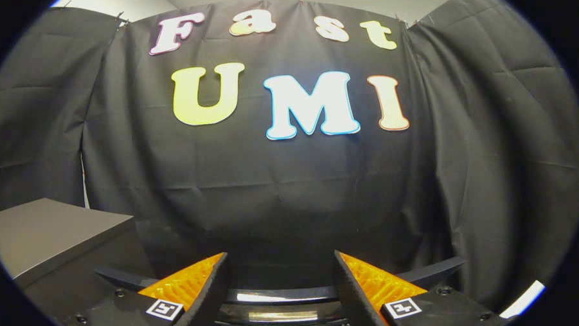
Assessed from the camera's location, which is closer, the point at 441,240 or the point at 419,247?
the point at 441,240

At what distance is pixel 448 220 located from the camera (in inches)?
24.69

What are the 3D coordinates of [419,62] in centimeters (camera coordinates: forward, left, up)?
(85.3, -70.7, 64.2)

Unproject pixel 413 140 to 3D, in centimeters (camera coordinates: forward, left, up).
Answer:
(82.6, -55.6, 12.4)

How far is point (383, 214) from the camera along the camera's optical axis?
31.42 inches

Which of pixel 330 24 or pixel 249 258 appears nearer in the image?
pixel 249 258

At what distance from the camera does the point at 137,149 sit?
2.407ft

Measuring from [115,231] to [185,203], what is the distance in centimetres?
60.8

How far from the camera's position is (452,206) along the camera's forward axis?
62.8 centimetres

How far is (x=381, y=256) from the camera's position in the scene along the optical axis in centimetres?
80.7

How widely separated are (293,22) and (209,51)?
17.36 inches

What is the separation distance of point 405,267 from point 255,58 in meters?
1.36

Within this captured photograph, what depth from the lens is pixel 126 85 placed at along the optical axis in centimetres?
70.4

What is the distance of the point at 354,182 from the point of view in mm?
780

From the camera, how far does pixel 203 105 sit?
792mm

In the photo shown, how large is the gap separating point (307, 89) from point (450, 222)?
83.8 centimetres
